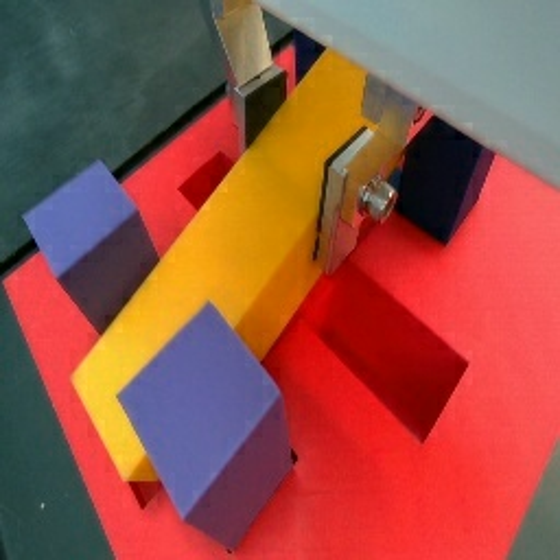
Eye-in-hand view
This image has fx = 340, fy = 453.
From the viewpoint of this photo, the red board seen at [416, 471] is 0.121 m away.
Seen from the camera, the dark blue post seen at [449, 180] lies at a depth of 0.144 m.
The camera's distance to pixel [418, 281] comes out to 0.156 m.
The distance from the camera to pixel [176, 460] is 0.079 m.
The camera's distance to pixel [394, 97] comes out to 0.093 m.
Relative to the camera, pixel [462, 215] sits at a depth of 0.160 m.
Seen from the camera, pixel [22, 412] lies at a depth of 0.212 m.
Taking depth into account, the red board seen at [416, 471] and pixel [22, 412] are 0.227 m apart.
